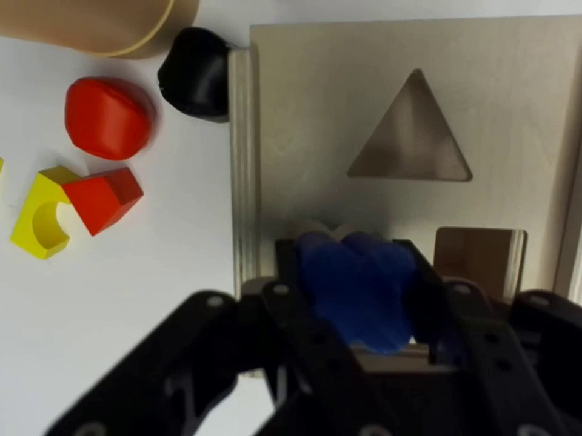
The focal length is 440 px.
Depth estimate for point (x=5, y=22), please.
15.9cm.
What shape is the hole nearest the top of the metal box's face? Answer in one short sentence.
It is a triangle.
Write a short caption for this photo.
Robot gripper at a shape-sorting box
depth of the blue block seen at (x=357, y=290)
14.5cm.
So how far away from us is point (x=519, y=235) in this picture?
19.0cm.
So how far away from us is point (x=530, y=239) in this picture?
18.7cm.
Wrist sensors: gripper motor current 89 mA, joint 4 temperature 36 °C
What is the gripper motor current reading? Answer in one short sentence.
The gripper motor current is 89 mA.
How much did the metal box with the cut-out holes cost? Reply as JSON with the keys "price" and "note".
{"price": null, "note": "The photo doesn't show what the box cost, so I can't tell."}
